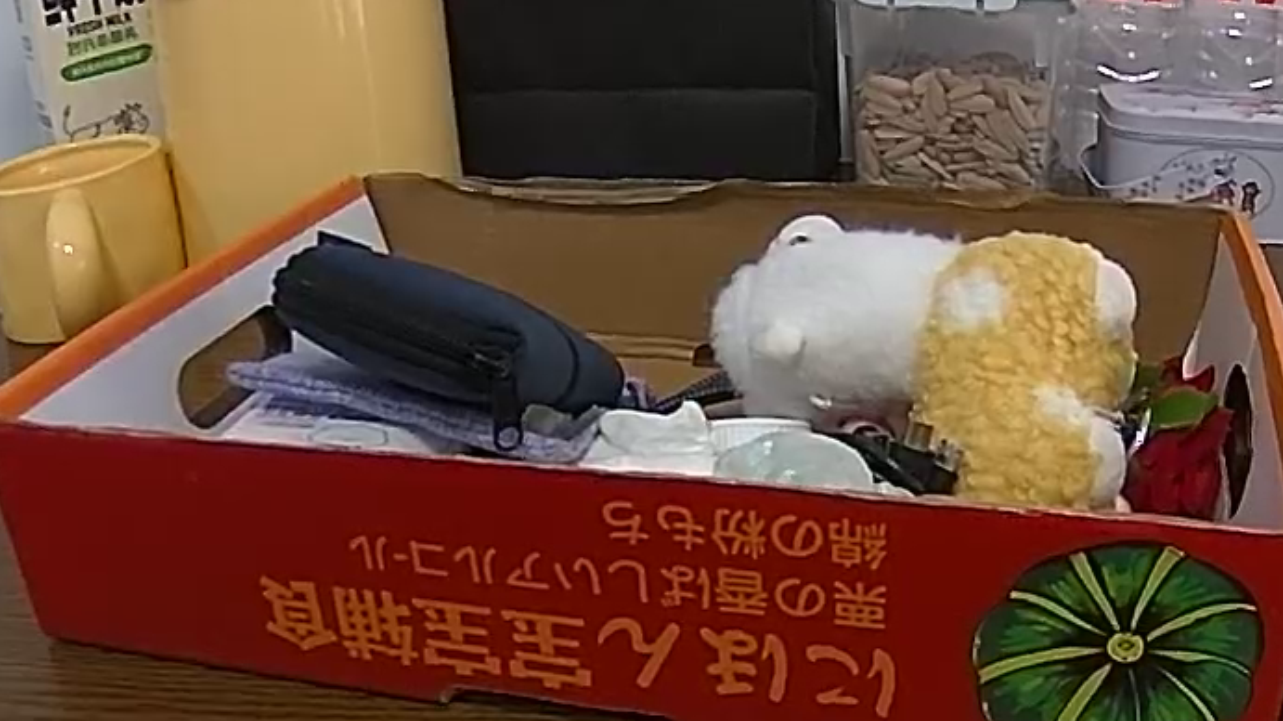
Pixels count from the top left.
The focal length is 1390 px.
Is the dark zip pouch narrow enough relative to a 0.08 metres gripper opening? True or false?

True

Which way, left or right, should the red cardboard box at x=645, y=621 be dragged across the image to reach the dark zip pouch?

Left

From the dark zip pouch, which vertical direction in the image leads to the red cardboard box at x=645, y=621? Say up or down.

Down

